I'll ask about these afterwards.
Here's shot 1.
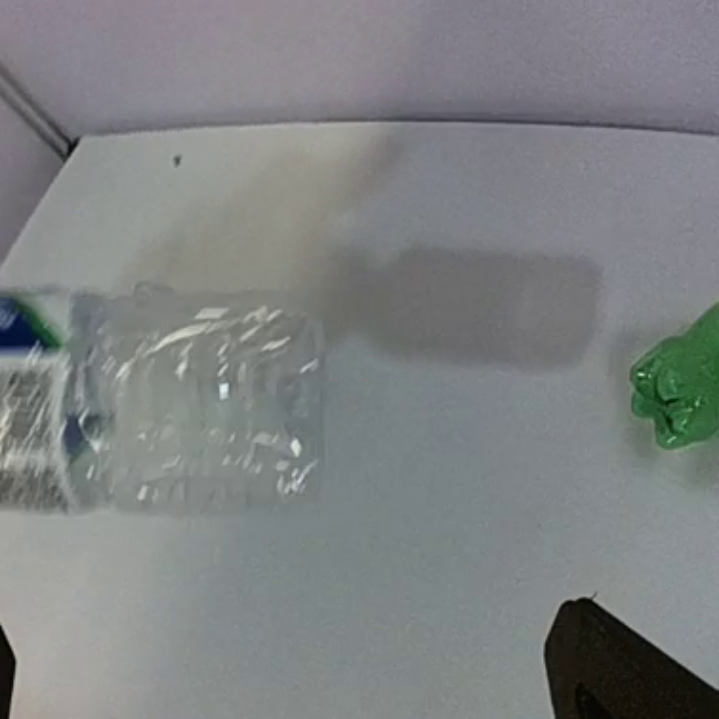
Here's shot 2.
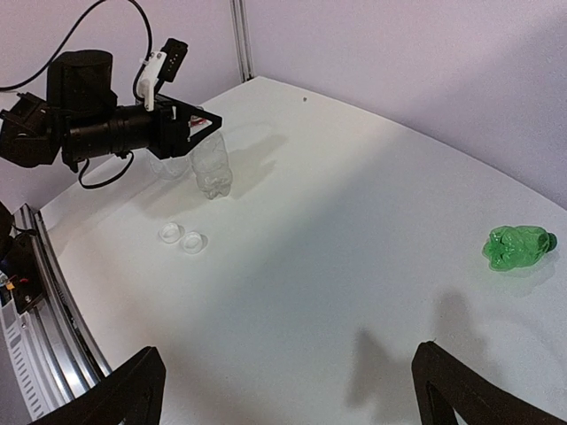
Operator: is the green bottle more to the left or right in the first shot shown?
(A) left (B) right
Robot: B
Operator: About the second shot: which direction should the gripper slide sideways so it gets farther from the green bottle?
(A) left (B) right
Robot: A
